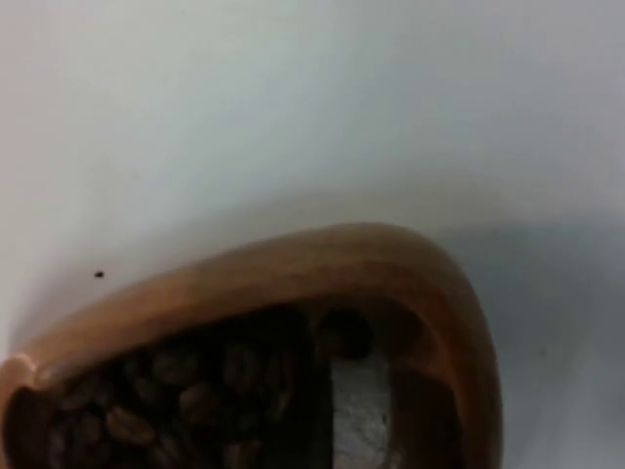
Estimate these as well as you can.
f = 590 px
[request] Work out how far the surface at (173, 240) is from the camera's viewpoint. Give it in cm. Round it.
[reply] 12
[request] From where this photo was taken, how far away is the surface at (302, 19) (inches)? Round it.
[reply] 4
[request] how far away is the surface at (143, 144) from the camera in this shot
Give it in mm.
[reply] 116
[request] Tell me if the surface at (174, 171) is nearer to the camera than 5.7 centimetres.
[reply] Nope.
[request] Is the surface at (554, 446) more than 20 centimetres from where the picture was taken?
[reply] Nope.
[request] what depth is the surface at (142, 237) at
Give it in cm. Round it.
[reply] 12
